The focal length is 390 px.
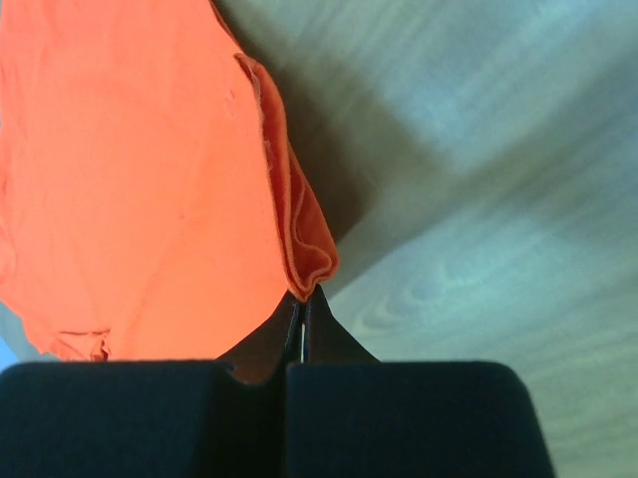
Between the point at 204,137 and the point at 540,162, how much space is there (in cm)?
17.2

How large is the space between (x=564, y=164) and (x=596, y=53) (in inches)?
1.48

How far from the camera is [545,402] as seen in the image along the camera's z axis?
19.0 centimetres

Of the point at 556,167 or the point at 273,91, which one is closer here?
the point at 556,167

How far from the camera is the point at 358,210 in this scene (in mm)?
201

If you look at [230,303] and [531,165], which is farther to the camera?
[230,303]

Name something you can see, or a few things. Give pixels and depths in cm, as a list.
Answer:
- shirt (141, 179): 27.6 cm

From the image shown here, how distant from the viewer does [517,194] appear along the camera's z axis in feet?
0.52

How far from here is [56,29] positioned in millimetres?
266

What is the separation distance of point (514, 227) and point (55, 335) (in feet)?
1.81

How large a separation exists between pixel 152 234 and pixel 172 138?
0.09 metres

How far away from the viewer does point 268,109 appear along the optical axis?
0.554 feet

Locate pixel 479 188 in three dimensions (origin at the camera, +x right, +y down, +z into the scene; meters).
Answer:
(0.067, -0.022, 0.164)

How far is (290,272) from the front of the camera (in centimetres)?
13.8

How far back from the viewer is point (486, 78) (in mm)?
147

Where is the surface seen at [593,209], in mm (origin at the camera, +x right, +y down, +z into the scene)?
(102, -12, 146)

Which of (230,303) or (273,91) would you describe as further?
(230,303)

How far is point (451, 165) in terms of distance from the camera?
0.17 meters
